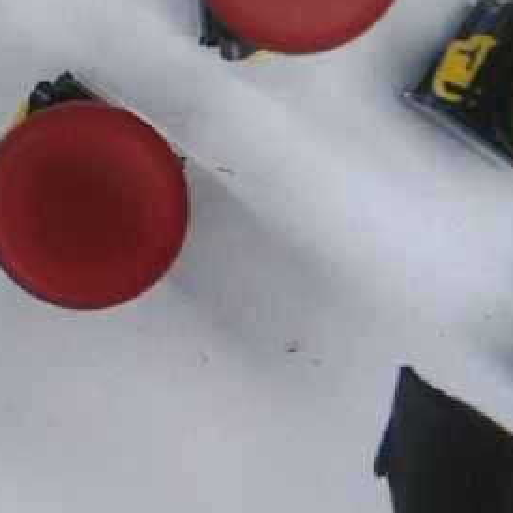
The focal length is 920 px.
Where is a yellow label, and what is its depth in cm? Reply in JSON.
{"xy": [463, 58], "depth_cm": 20.1}
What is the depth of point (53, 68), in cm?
23.3
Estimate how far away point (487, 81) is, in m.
0.20
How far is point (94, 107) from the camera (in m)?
0.16
